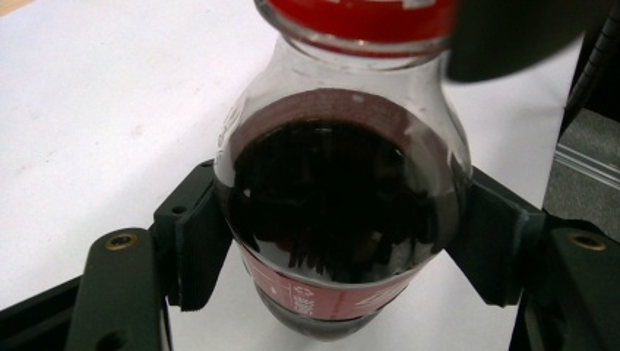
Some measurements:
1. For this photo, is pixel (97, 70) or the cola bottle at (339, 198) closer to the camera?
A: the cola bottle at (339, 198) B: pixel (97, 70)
A
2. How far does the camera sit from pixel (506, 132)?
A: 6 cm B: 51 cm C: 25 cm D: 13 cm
C
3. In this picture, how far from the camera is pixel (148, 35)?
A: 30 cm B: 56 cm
A
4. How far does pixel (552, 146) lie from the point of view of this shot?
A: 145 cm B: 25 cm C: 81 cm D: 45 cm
B
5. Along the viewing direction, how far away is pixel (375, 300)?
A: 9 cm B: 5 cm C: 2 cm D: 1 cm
A
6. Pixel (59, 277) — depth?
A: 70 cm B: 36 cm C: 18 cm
C
